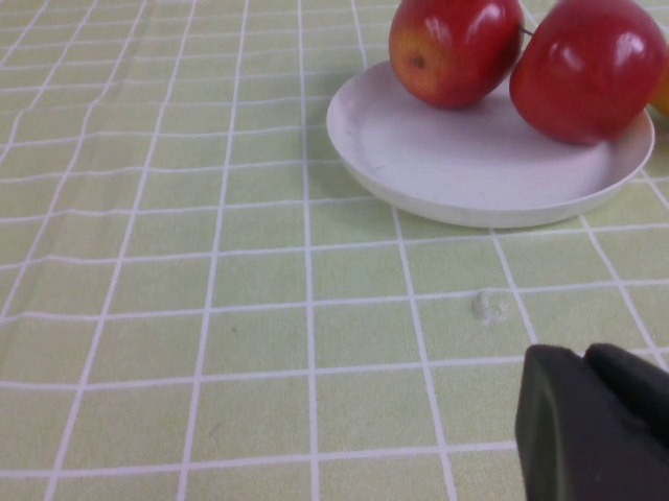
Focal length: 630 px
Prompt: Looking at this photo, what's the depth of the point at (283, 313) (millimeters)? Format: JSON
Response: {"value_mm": 292}

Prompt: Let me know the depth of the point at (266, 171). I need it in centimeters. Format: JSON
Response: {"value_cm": 37.9}

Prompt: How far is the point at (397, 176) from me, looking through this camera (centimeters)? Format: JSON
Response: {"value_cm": 36.6}

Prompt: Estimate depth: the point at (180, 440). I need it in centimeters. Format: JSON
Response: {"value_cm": 24.6}

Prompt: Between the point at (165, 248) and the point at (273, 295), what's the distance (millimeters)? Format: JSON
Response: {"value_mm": 70}

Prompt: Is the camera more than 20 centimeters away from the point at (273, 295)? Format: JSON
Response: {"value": true}

